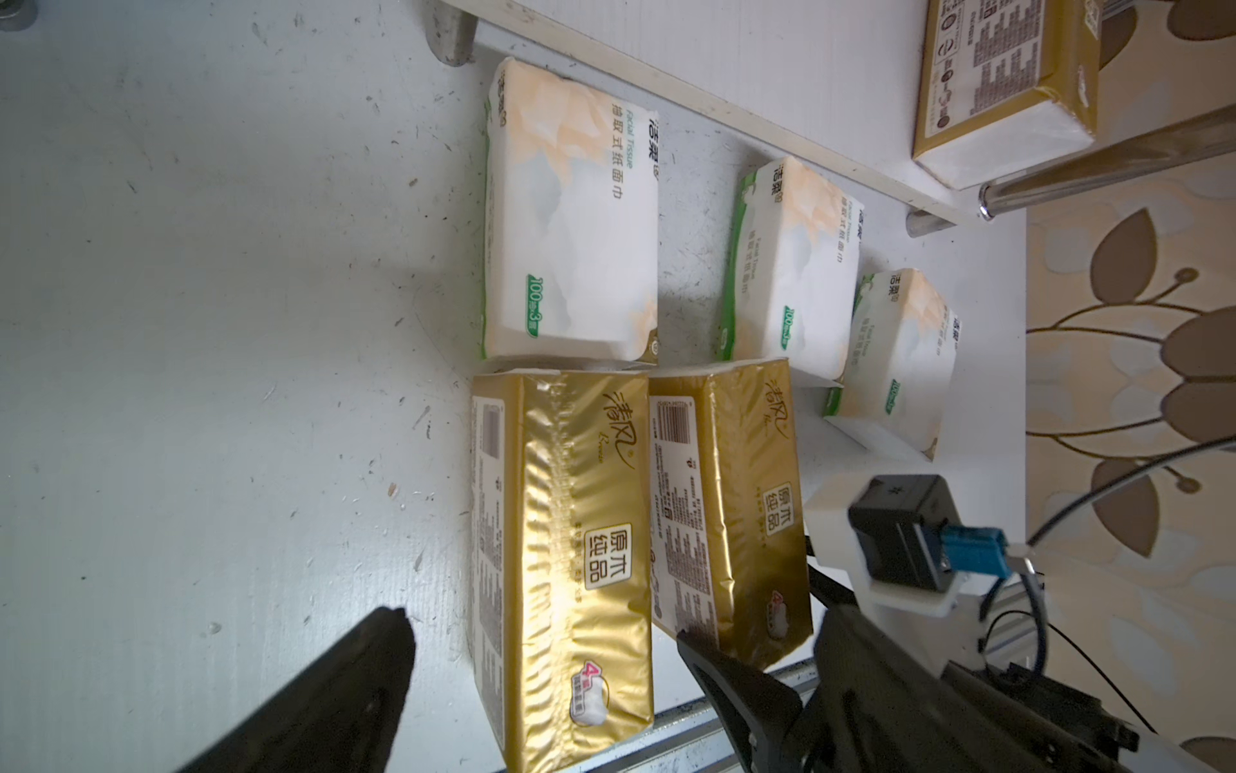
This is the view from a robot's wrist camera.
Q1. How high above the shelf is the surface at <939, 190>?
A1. Its height is 63 mm.

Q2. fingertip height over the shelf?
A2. I'd estimate 167 mm.

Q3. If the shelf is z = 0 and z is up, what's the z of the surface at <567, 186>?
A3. Its height is 56 mm.

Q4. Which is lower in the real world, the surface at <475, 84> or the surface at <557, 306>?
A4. It's the surface at <475, 84>.

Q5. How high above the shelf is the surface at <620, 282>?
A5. It's 56 mm up.

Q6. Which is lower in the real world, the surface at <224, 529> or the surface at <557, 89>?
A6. The surface at <224, 529> is lower.

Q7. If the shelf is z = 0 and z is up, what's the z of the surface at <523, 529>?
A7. Its height is 81 mm.

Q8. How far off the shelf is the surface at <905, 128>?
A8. Its height is 64 mm.

